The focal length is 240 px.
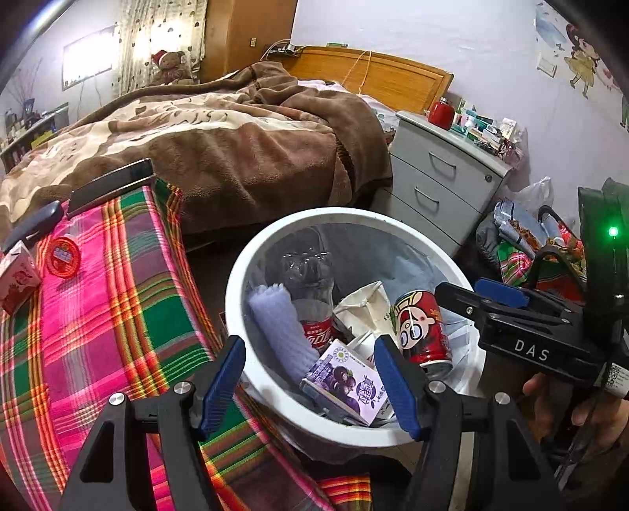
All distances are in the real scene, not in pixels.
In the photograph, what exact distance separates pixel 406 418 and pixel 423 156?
774 millimetres

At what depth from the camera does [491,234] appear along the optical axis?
0.41 meters

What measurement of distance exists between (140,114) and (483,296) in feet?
4.14

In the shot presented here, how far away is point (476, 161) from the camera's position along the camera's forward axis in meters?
0.51

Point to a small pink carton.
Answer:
[16, 277]

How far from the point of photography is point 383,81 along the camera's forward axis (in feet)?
2.85

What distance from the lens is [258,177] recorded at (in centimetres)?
54.3

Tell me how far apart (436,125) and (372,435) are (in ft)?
2.63

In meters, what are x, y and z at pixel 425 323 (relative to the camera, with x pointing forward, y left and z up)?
(0.205, -0.107, -0.044)

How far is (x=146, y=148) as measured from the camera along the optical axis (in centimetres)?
40.8

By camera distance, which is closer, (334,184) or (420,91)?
(334,184)

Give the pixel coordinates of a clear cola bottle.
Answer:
(311, 291)

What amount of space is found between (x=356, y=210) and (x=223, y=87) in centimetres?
138.6

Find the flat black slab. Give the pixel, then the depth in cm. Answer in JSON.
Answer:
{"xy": [112, 185], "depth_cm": 24.7}

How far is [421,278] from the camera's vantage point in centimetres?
26.7

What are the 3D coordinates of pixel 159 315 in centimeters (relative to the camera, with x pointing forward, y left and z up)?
(15.9, 11.7, -3.0)

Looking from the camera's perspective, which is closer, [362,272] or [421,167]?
[362,272]

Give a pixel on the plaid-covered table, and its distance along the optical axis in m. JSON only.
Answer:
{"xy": [118, 315], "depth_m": 0.150}

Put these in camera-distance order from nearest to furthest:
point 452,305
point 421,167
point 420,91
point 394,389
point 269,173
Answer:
point 394,389, point 452,305, point 269,173, point 421,167, point 420,91

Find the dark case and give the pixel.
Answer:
[34,224]

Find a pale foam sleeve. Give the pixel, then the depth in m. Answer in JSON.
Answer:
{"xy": [275, 322], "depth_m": 0.196}

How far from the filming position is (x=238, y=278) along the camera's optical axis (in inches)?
7.28

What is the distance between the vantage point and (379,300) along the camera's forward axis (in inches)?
10.77
